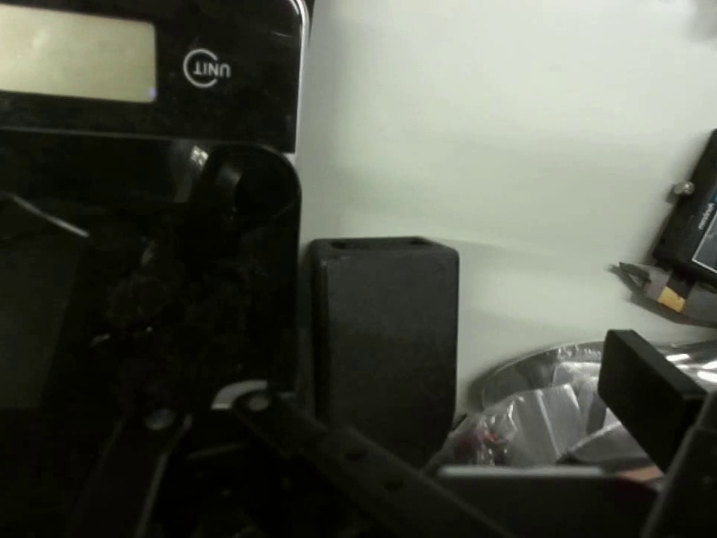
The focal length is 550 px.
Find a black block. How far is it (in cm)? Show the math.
Pixel: (383, 279)
Opposite edges: (314, 351), (455, 351)
Span in pixels = 455 − 314 = 141 px
Real span ≈ 4.6 cm
Distance = focal length × real span ÷ span in pixels = 550 × 4.6 ÷ 141 = 17.9 cm
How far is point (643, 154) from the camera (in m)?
0.22
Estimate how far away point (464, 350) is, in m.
0.23
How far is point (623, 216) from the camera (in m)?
0.23
